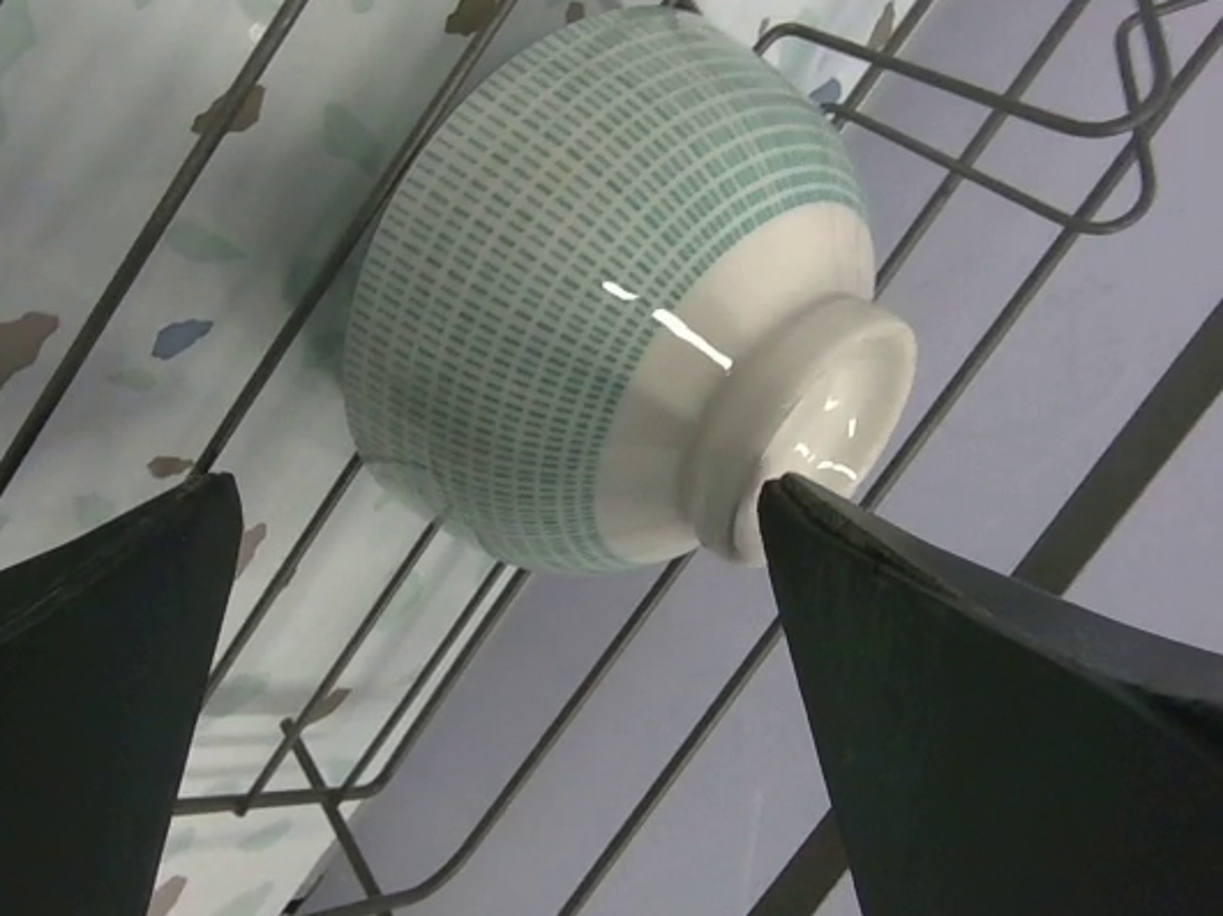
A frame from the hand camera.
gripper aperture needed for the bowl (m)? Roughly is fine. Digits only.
0.09
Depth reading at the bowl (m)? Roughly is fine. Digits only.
0.13
